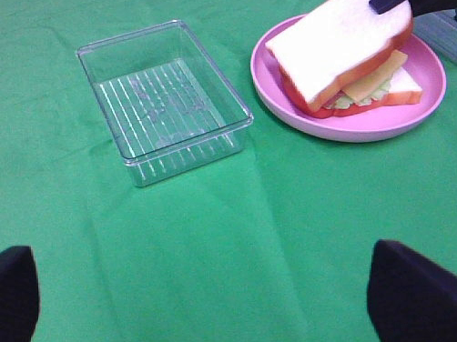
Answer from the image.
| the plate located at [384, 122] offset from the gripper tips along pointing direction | 35.6 cm |
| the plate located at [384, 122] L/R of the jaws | right |
